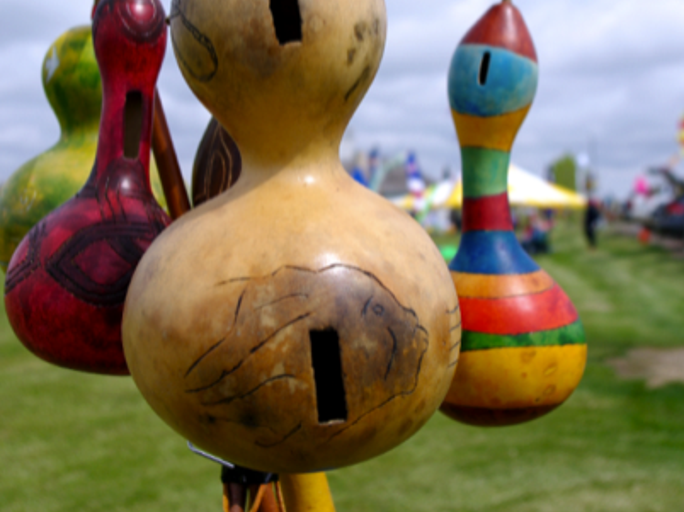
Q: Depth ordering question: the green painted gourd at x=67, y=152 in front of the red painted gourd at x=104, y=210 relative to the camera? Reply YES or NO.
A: NO
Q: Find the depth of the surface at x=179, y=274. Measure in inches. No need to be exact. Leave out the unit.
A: 21
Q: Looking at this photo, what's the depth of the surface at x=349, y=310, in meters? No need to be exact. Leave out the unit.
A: 0.53
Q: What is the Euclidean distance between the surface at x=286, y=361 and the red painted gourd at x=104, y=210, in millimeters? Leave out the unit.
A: 168
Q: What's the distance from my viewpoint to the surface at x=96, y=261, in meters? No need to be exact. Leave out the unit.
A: 0.61
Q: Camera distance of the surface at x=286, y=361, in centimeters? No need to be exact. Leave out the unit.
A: 52
